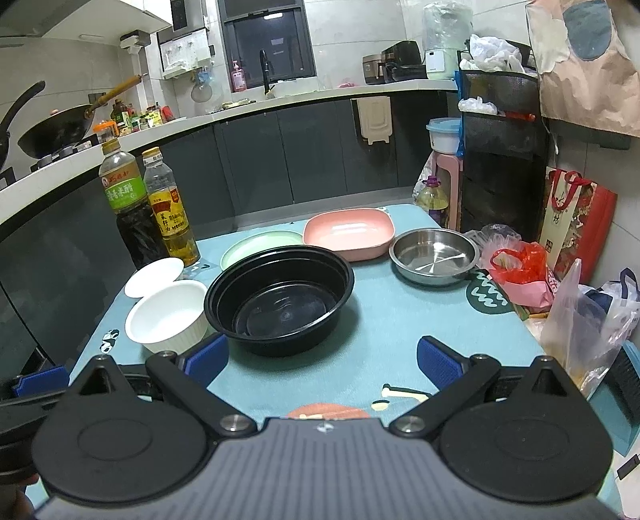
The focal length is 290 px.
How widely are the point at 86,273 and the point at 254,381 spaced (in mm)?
509

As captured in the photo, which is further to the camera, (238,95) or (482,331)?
(238,95)

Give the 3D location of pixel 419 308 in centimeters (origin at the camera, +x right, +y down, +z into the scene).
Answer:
(11.2, 4.9, 33.2)

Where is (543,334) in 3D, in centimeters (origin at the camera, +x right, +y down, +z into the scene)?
(64.4, 19.9, 67.5)

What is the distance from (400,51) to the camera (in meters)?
1.403

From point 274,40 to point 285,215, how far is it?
1.418m

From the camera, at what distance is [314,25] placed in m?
1.715

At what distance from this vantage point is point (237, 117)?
1.560 metres

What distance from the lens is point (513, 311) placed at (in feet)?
0.961

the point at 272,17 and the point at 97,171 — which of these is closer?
the point at 97,171

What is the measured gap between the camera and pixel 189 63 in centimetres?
159.7

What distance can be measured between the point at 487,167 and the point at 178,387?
118.4 centimetres

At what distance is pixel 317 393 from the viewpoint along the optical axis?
25.6 cm

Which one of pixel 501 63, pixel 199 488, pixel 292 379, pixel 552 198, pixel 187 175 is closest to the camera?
pixel 199 488

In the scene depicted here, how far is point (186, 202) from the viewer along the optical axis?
43.79 inches

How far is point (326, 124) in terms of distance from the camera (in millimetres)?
1614

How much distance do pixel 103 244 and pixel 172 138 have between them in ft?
2.048

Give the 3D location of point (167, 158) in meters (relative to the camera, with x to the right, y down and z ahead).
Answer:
(-0.579, -0.403, 0.955)

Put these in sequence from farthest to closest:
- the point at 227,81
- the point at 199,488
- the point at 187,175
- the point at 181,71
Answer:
the point at 227,81, the point at 181,71, the point at 187,175, the point at 199,488

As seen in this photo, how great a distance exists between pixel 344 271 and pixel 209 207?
4.119 ft

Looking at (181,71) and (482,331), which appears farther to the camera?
(181,71)

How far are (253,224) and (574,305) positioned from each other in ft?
5.862

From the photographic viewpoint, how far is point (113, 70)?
1.199 metres
